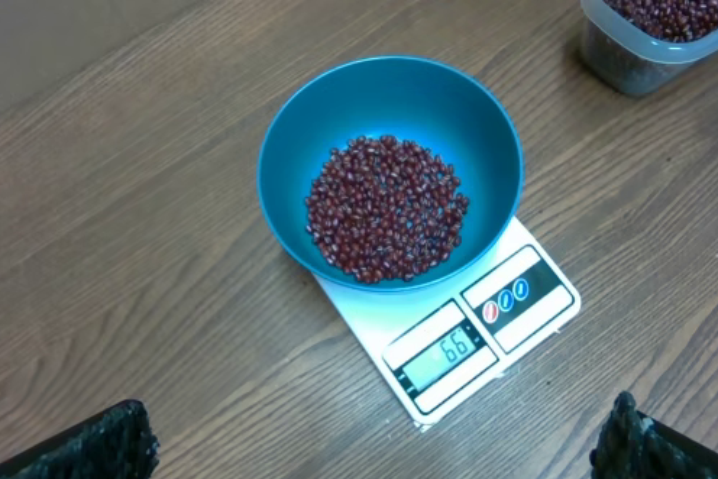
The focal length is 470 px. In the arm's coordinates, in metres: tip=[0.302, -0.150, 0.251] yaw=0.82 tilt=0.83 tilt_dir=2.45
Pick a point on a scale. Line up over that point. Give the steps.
Scale: at (487, 343)
Where the gripper would land: (402, 439)
Gap right in the picture ~ 0.061 m
Gap up in the picture ~ 0.065 m
Picture right, in the arm's axes = (cos(yaw), sin(yaw)) = (cos(0.82), sin(0.82)) = (0.682, 0.731)
Picture up, in the arm's axes = (-sin(yaw), cos(yaw)) = (-0.731, 0.682)
Move = gap right * picture right + gap up * picture up = 0.061 * (0.682, 0.731) + 0.065 * (-0.731, 0.682) = (-0.006, 0.089) m
Goal = tip + move = (0.302, -0.150) + (-0.006, 0.089) = (0.296, -0.061) m
Distance to move = sqrt((-0.006)**2 + 0.089**2) = 0.089 m
Lined up to begin with (within 0.02 m)? 0.089 >= 0.02, so no
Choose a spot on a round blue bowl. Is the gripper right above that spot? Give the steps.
Round blue bowl: at (487, 133)
Where the gripper would land: (402, 439)
Gap right in the picture ~ 0.061 m
Gap up in the picture ~ 0.196 m
Picture right, in the arm's axes = (cos(yaw), sin(yaw)) = (cos(0.82), sin(0.82)) = (0.682, 0.731)
Picture up, in the arm's axes = (-sin(yaw), cos(yaw)) = (-0.731, 0.682)
Move = gap right * picture right + gap up * picture up = 0.061 * (0.682, 0.731) + 0.196 * (-0.731, 0.682) = (-0.102, 0.178) m
Goal = tip + move = (0.302, -0.150) + (-0.102, 0.178) = (0.200, 0.028) m
Distance to move = sqrt((-0.102)**2 + 0.178**2) = 0.205 m
Lined up (within 0.02 m)? 0.205 >= 0.02, so no
